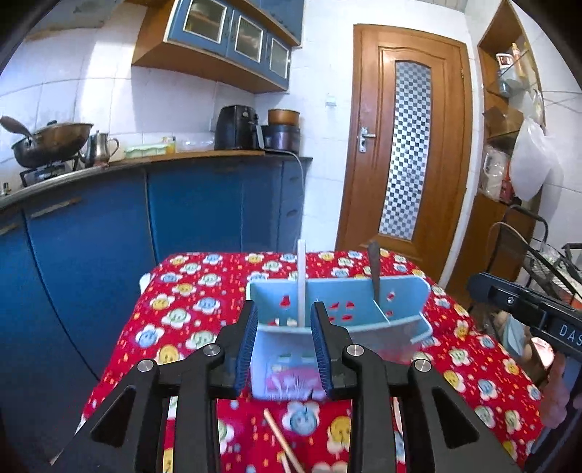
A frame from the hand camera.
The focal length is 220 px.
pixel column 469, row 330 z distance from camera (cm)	28.5
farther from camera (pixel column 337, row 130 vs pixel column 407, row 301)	pixel column 337, row 130
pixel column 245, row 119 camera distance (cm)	109.1
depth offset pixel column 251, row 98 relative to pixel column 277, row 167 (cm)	29.2
